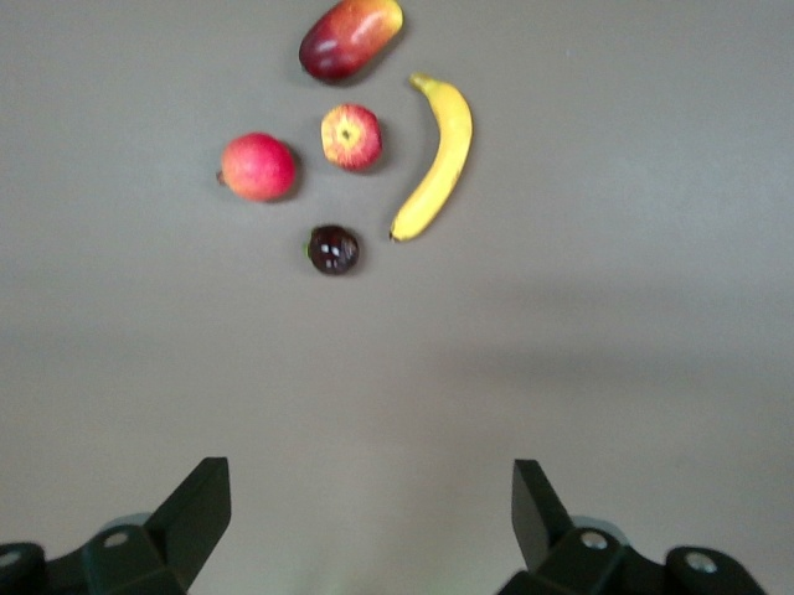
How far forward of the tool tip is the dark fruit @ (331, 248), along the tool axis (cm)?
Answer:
~38.6 cm
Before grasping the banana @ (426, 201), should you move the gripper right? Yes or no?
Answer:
Yes
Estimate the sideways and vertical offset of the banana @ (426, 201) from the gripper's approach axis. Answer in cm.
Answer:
Right 3.8 cm, up 14.3 cm
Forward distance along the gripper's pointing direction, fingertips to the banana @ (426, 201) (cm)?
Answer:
~39.3 cm
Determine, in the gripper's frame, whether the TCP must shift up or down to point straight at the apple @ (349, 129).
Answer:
Up
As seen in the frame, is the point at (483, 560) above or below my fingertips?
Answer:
Below
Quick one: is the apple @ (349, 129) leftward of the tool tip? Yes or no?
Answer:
Yes
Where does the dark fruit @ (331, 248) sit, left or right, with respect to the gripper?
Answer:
Left
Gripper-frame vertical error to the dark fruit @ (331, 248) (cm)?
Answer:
Up 9.0 cm
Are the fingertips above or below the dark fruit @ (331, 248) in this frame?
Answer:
Below
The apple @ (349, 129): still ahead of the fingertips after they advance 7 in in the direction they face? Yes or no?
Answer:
Yes
